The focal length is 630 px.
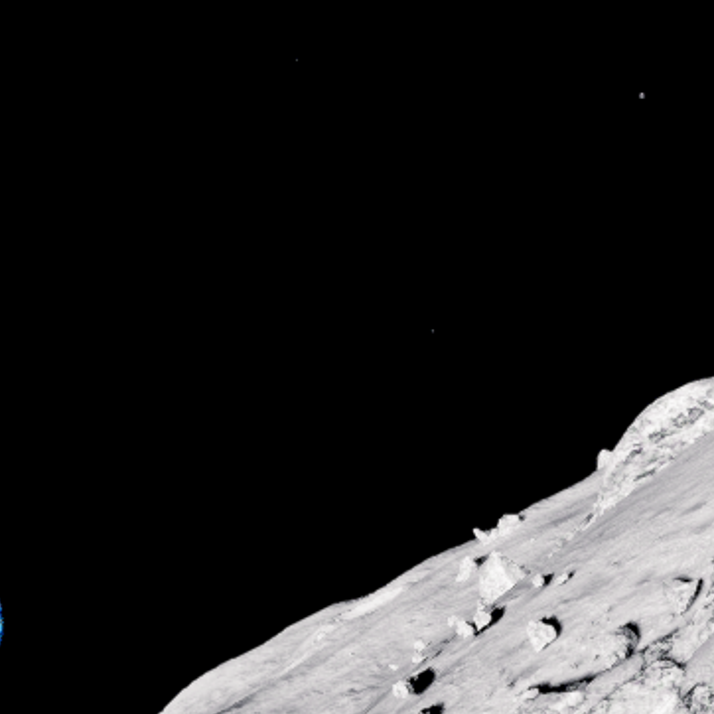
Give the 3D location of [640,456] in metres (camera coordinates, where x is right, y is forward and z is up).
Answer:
(8.92, 18.44, -3.19)

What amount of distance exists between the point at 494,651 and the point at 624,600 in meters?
2.94

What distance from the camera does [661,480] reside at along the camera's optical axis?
547 inches

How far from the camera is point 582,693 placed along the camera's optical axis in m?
6.55

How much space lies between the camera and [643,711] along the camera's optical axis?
17.5ft

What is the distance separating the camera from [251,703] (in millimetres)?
77800

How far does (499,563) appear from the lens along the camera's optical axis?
95.9ft

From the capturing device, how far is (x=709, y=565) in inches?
312

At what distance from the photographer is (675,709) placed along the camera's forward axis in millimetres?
5267

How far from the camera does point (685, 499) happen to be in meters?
10.8

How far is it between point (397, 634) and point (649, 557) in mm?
67315

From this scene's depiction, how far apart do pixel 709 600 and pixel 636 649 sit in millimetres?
1190

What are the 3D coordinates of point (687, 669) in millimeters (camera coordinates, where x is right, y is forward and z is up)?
(3299, 5569, -3141)

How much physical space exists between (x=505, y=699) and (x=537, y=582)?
3.86m

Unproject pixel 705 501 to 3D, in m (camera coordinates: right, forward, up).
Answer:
(6.12, 10.04, -2.57)

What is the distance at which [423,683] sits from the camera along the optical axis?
12258mm
